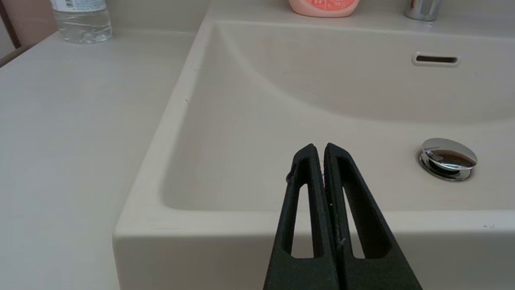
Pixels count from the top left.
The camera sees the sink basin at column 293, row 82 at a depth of 44 cm.
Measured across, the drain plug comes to 6 cm.
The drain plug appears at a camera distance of 40 cm.
